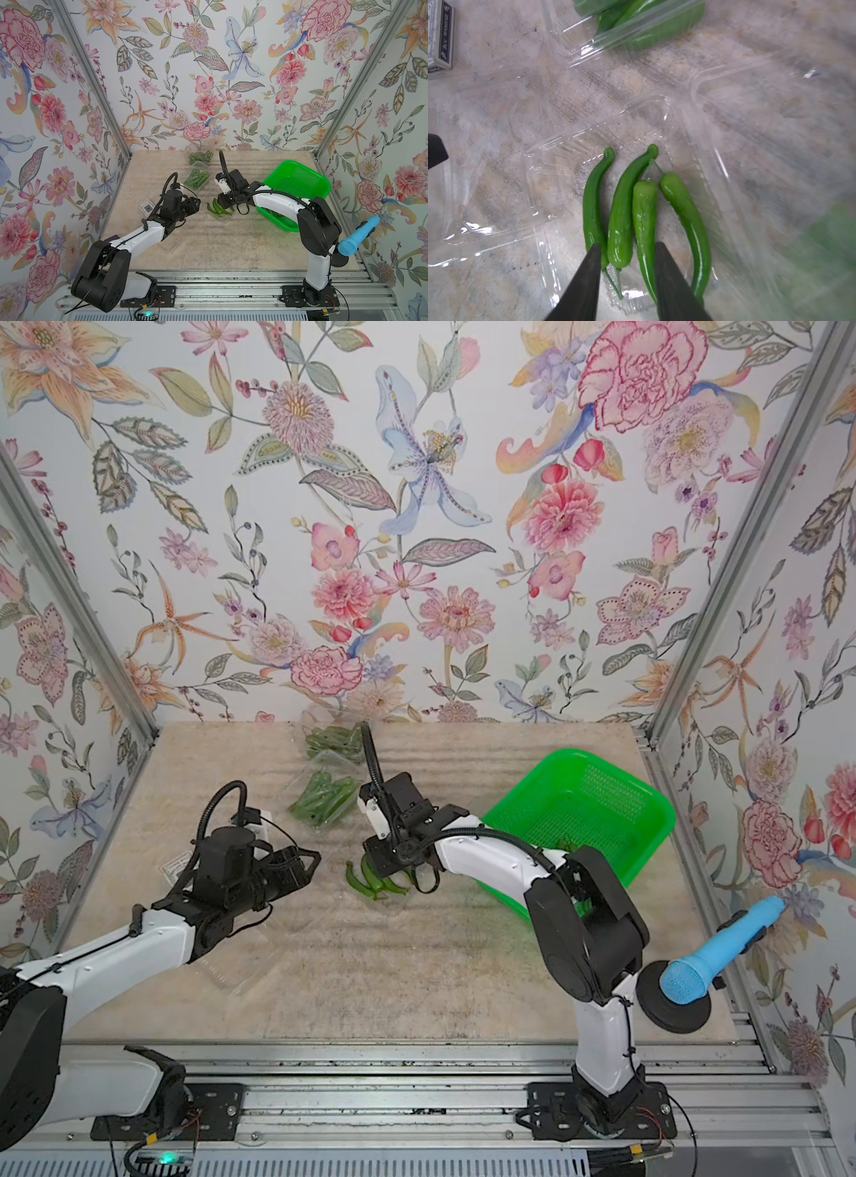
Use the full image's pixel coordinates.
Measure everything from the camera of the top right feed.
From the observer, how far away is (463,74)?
20.9 centimetres

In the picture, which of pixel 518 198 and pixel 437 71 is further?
pixel 437 71

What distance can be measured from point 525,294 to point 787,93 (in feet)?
1.029

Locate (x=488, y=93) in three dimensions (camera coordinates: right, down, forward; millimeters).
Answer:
(-190, -77, 203)

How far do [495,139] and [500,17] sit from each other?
5.99 inches

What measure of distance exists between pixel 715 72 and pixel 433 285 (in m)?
0.377

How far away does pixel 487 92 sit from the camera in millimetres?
204

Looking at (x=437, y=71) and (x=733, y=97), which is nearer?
(x=733, y=97)

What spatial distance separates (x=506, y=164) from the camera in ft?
0.633

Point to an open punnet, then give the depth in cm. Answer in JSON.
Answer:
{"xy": [571, 144], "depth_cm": 18.9}

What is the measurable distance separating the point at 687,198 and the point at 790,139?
4.27 inches

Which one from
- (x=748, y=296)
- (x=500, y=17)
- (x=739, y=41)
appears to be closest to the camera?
(x=748, y=296)

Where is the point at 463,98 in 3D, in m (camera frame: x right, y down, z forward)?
(-0.228, -0.074, 0.206)

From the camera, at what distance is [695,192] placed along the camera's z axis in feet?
0.572

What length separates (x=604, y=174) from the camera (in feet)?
0.599

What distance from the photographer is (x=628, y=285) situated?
0.171 metres

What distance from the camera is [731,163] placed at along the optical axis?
0.174 m

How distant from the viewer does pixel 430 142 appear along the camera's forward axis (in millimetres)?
91
